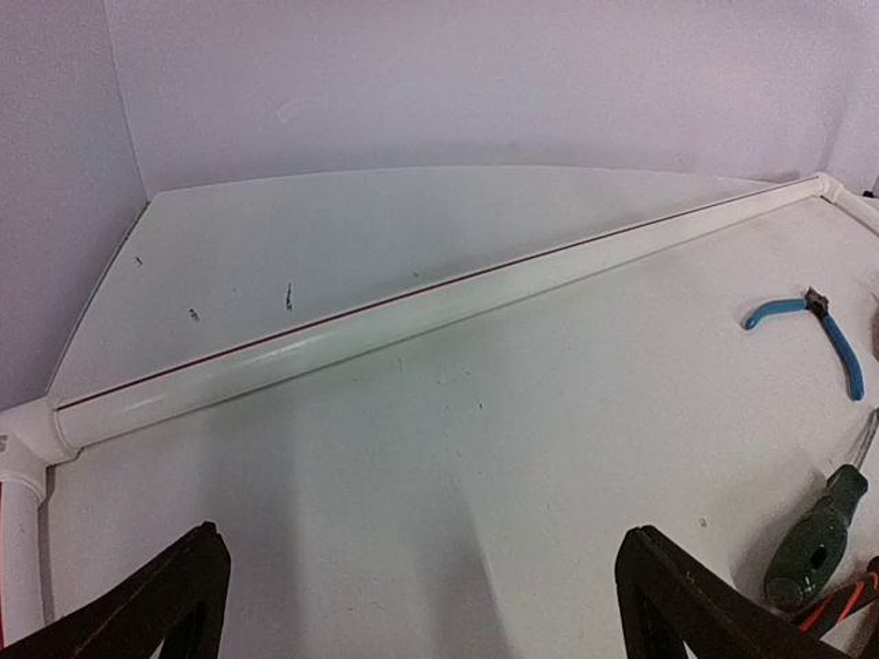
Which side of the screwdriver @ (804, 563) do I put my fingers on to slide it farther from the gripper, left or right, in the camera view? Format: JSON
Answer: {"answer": "left"}
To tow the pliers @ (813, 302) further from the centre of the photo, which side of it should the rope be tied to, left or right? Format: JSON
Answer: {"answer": "right"}
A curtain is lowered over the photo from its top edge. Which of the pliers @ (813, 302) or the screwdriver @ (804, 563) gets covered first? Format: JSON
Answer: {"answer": "the pliers"}
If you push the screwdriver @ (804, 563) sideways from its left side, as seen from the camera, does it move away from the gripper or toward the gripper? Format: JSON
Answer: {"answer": "away from the gripper"}
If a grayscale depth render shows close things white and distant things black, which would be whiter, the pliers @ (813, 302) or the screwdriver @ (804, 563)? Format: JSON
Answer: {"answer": "the screwdriver"}
